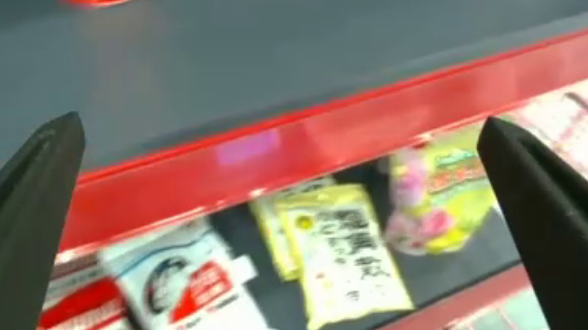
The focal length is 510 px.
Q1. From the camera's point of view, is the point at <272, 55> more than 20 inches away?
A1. No

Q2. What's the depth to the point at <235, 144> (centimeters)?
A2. Approx. 26.7 centimeters

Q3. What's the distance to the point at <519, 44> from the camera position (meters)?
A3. Approx. 0.328 meters

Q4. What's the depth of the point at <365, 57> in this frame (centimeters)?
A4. Approx. 30.7 centimeters

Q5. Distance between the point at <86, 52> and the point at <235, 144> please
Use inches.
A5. Approx. 4.6 inches

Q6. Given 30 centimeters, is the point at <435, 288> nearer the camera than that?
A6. No

